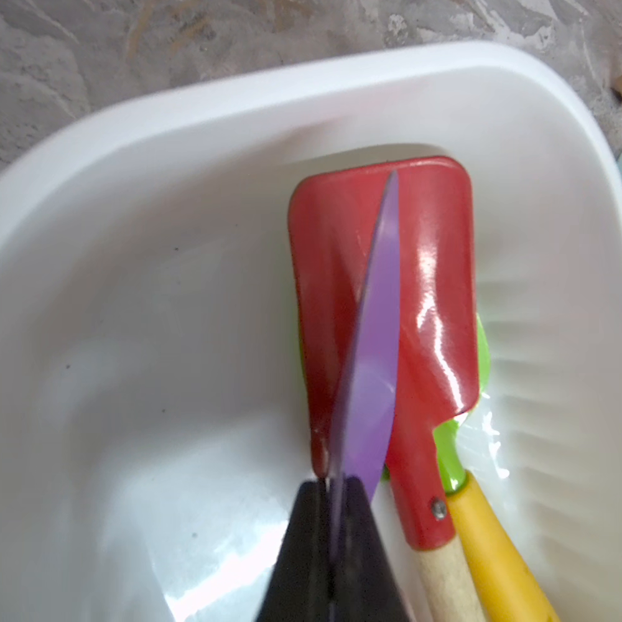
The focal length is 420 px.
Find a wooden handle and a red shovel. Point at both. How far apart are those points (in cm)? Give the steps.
Wooden handle: pixel (450, 589), depth ≈ 13.1 cm
Red shovel: pixel (334, 200), depth ≈ 11.5 cm
Offset in the image plane ≈ 11.8 cm
Depth offset = 13.1 - 11.5 = 1.6 cm
Straight-line distance = √(offset in the image plane² + depth offset²) = √(11.8² + 1.6²) = 11.9 cm
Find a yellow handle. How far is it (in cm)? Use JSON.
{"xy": [512, 597], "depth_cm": 14.0}
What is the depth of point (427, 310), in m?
0.129
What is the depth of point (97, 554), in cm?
10.8
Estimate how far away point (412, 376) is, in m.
0.130
